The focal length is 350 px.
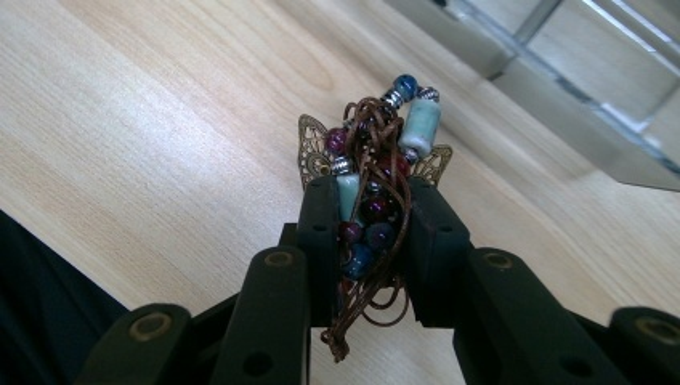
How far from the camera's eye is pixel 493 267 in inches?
2.68

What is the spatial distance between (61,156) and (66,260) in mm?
48

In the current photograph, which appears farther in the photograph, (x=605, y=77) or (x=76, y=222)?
(x=76, y=222)

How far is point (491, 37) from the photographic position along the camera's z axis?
0.425ft

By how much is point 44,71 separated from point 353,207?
0.154 metres

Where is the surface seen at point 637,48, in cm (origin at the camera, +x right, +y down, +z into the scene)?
(11.2, -5.4, 13.1)

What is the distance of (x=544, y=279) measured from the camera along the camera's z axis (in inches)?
5.69

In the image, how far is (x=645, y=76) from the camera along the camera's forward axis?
132 millimetres

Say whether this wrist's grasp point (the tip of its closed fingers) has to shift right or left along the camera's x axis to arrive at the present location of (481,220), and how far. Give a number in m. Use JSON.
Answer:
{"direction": "right", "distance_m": 0.050}

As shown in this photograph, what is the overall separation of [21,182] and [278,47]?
13.1 cm

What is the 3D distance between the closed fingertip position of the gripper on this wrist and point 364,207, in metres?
0.020

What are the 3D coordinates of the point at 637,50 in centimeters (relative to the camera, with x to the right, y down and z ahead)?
(11.2, -5.3, 13.1)

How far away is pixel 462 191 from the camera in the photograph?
14.3 centimetres

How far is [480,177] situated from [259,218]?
0.094 m

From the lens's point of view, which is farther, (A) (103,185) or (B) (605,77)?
(A) (103,185)

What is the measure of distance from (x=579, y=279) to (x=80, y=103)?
225 mm

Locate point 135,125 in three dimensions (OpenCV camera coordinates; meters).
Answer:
(-0.088, -0.029, 0.149)

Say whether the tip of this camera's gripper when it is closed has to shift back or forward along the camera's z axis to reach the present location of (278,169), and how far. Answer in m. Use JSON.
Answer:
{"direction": "forward", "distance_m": 0.035}

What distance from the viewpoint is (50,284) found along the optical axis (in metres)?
0.183

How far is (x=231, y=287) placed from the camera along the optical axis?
0.154 meters

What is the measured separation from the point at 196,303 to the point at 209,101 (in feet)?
0.293

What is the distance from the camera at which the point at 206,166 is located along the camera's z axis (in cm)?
14.9

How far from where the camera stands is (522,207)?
0.465 ft

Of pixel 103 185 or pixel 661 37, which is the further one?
pixel 103 185

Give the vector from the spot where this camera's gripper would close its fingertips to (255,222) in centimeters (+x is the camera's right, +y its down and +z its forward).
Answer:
(-4.5, 0.6, 3.8)
